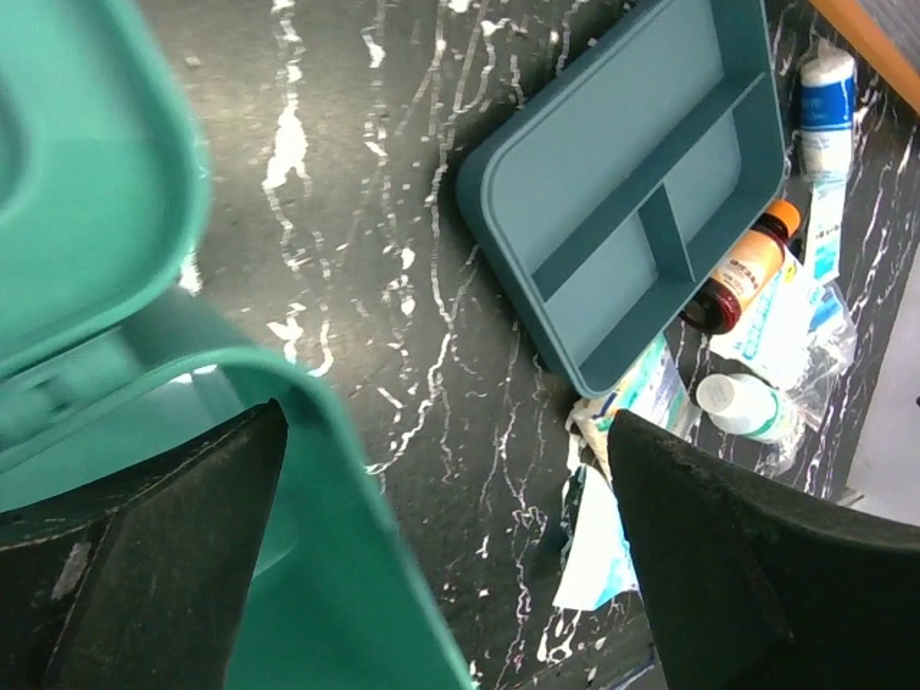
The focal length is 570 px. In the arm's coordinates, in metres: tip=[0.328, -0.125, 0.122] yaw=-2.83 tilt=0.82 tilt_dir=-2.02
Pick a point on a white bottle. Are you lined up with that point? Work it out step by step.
White bottle: pixel (742, 406)
Going straight down, the gripper lands at: (294, 331)
Gap right in the image ≈ 0.305 m
Gap up in the image ≈ -0.097 m
Image right, in the arm's axes = (cos(yaw), sin(yaw)) = (cos(-2.83), sin(-2.83)) = (-0.952, -0.307)
Image up, in the arm's axes = (-sin(yaw), cos(yaw)) = (0.307, -0.952)
Move = gap right * image right + gap up * image up = 0.305 * (-0.952, -0.307) + (-0.097) * (0.307, -0.952) = (-0.320, -0.001) m
Goal = tip + move = (0.328, -0.125) + (-0.320, -0.001) = (0.008, -0.126) m
Distance to move = sqrt((-0.320)^2 + (-0.001)^2) = 0.320 m
Lined up (within 0.02 m)? 0.320 >= 0.02, so no
